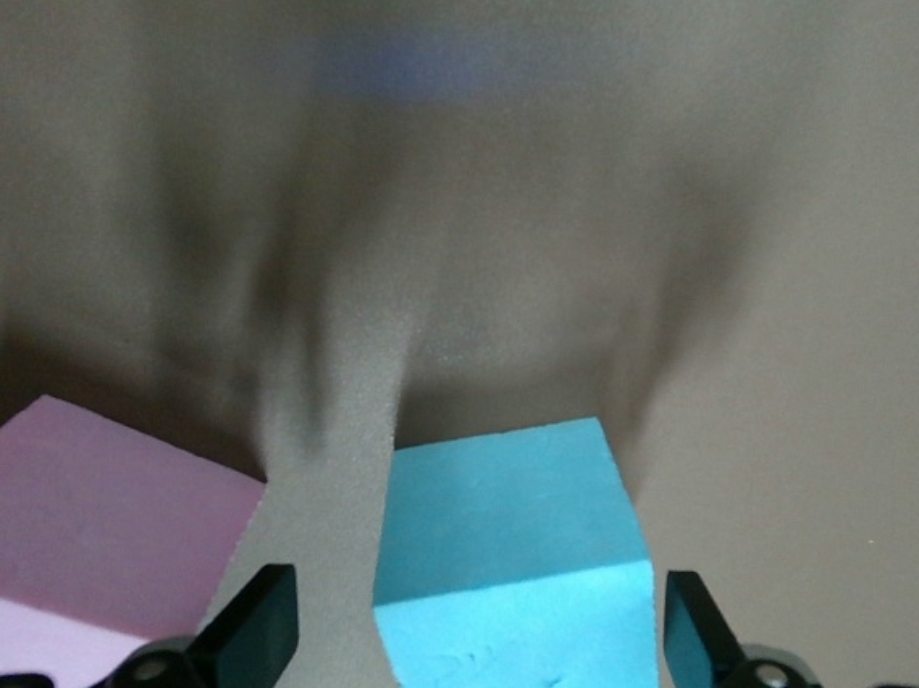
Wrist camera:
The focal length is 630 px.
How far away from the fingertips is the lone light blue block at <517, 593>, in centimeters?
3.5 cm

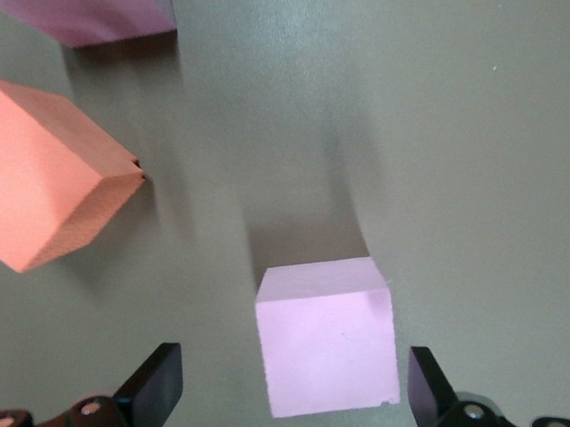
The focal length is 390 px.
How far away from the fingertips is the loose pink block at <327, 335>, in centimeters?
2.2 cm

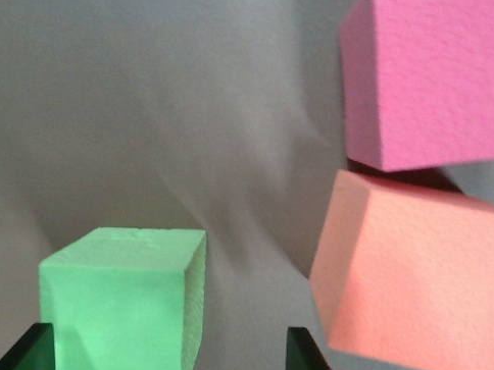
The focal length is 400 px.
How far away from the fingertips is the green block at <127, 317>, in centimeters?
2.7 cm

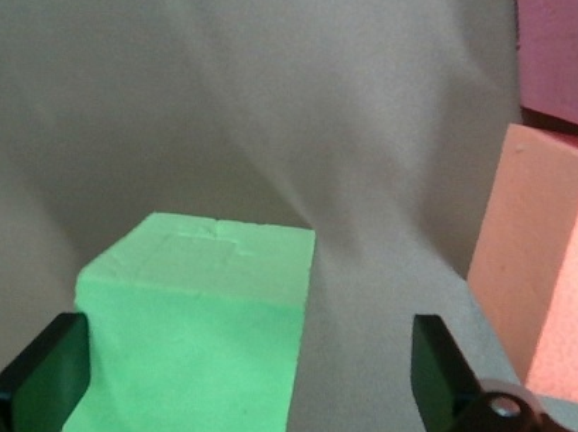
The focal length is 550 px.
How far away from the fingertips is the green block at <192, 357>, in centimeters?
3.1 cm

